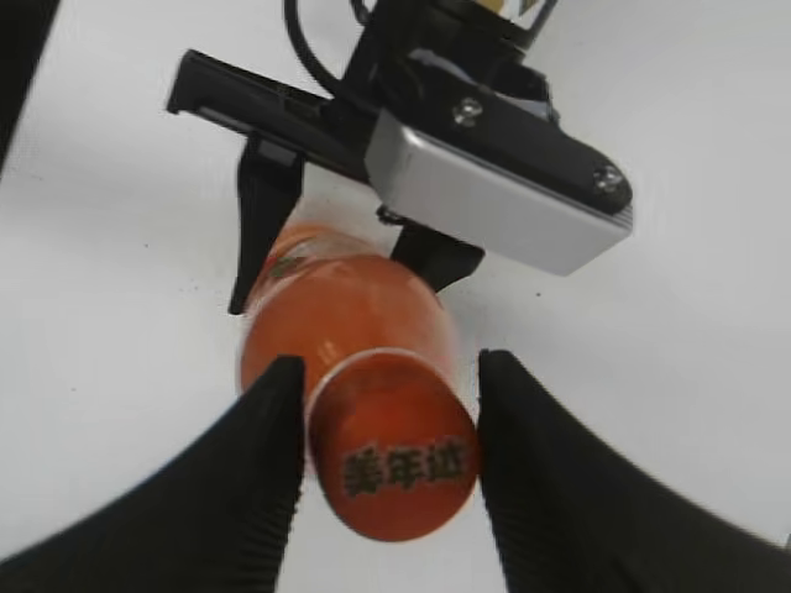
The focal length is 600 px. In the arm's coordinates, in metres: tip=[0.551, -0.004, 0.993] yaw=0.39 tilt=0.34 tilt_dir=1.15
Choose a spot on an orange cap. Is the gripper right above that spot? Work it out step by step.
Orange cap: pixel (393, 452)
Spot straight below the gripper: (392, 402)
Offset right in the image ≈ -0.005 m
Offset up in the image ≈ -0.001 m
Image right, in the arm's axes = (cos(yaw), sin(yaw)) = (cos(0.39), sin(0.39)) = (0.925, 0.380)
Image up, in the arm's axes = (-sin(yaw), cos(yaw)) = (-0.380, 0.925)
Move = offset right × image right + offset up × image up = -0.005 × (0.925, 0.380) + (-0.001) × (-0.380, 0.925) = (-0.004, -0.003) m
Goal = tip + move = (0.551, -0.004) + (-0.004, -0.003) = (0.547, -0.007) m
Length of the move = √((-0.004)² + (-0.003)²) = 0.005 m
Lined up (within 0.02 m)? 0.005 < 0.02, so yes
